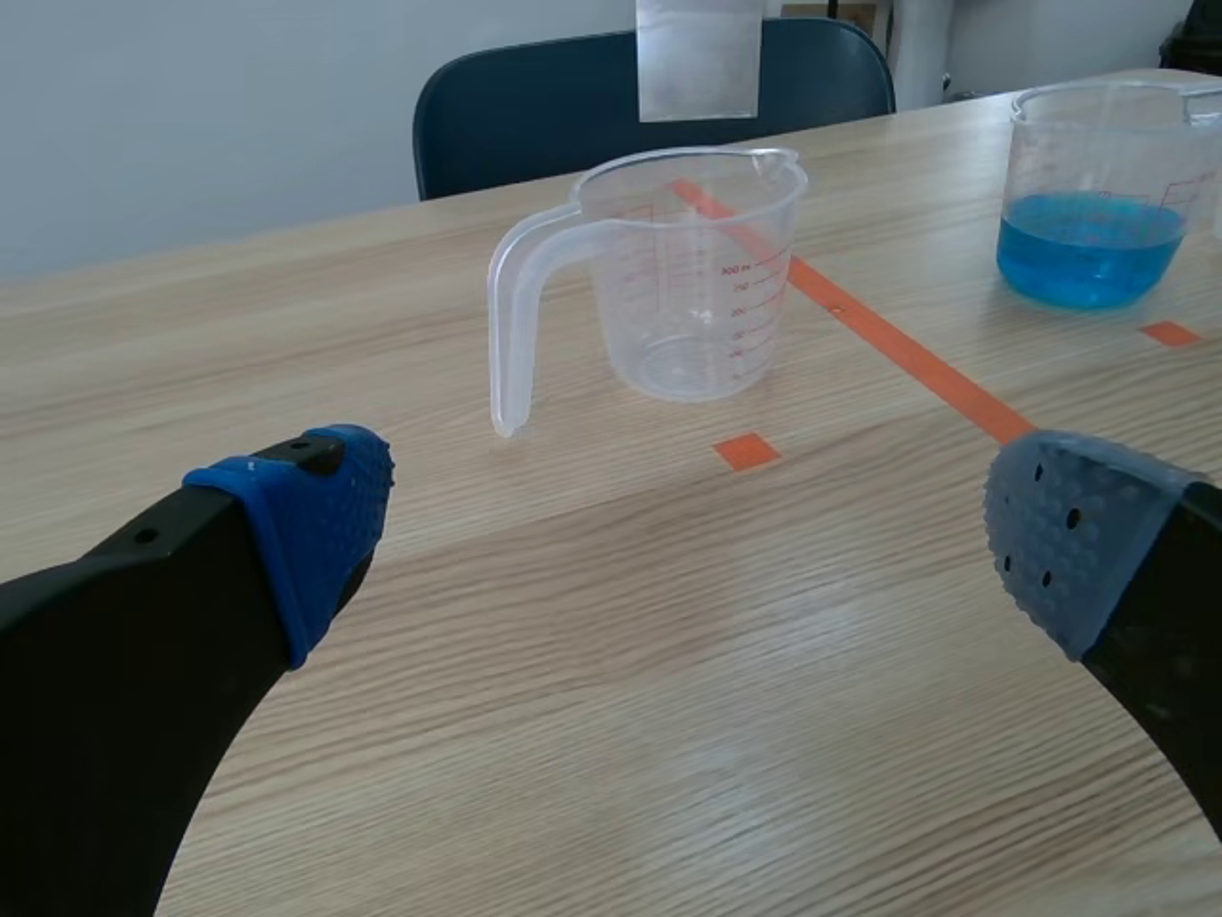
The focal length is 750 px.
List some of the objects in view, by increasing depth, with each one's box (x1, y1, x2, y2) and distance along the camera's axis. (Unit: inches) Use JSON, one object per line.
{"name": "clear plastic measuring cup", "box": [489, 147, 808, 436], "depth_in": 10.7}
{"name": "clear plastic measuring cup", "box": [997, 82, 1222, 308], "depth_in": 12.9}
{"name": "dark blue chair", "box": [414, 17, 895, 201], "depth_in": 25.4}

